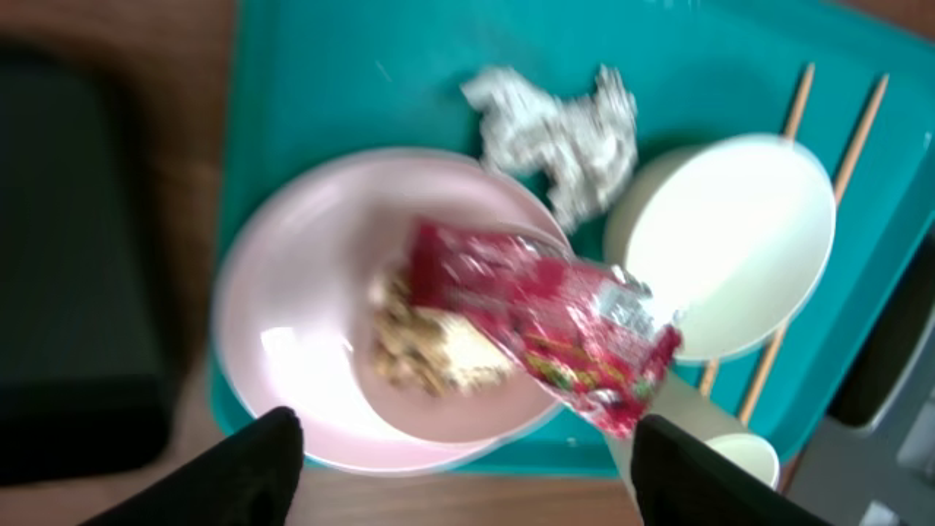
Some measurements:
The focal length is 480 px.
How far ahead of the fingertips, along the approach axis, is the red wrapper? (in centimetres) 11.3 centimetres
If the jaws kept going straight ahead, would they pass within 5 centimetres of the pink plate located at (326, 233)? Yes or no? No
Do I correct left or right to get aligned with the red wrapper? Right
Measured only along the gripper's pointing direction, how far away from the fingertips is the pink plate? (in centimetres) 13.8 centimetres
